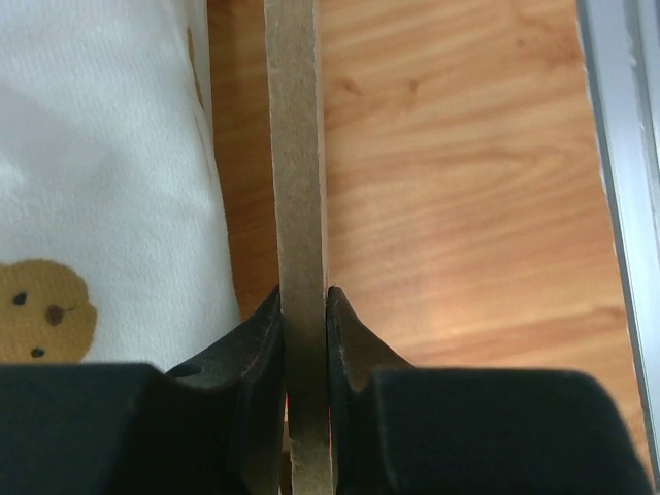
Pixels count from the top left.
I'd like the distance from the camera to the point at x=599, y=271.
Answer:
0.259 metres.
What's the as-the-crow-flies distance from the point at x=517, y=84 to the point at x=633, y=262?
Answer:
0.145 metres.
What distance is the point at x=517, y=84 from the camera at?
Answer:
0.242 metres.
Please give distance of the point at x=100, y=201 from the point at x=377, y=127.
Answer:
0.162 metres.
